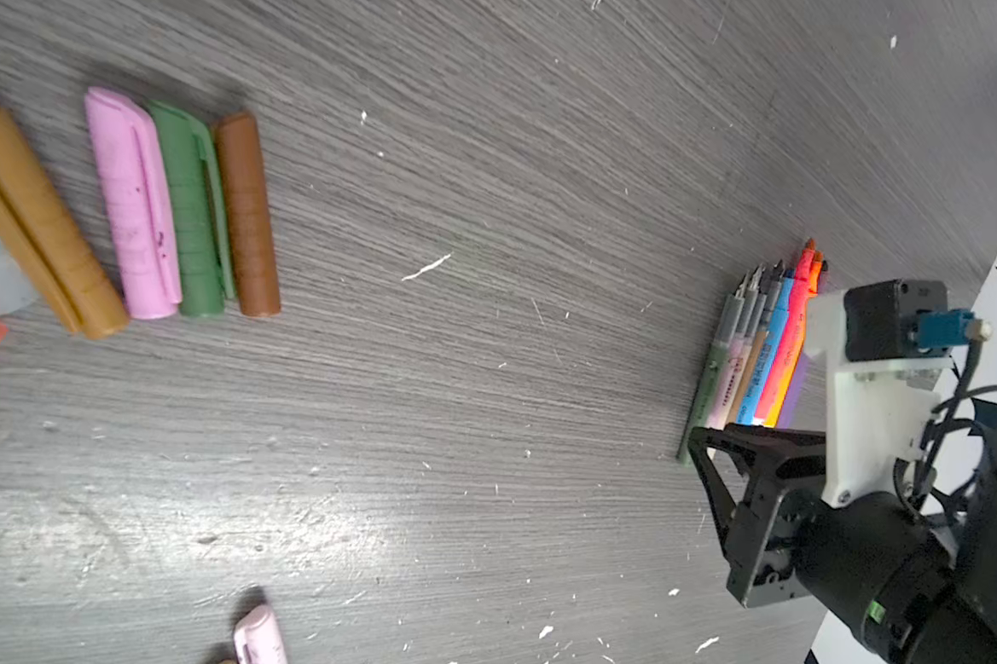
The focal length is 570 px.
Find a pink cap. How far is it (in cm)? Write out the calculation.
Location: (121, 126)
Edges: (106, 207), (169, 194)
Span in the image = sqrt((169 - 106)**2 + (207 - 194)**2) = 64 px
Physical span ~ 1.8 cm
Distance from the camera = focal length * physical span / span in the image = 570 * 1.8 / 64 = 16.0 cm
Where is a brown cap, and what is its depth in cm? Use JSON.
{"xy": [234, 130], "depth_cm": 17.0}
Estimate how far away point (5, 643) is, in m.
0.192
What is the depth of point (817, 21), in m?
0.322
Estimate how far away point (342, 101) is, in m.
0.195
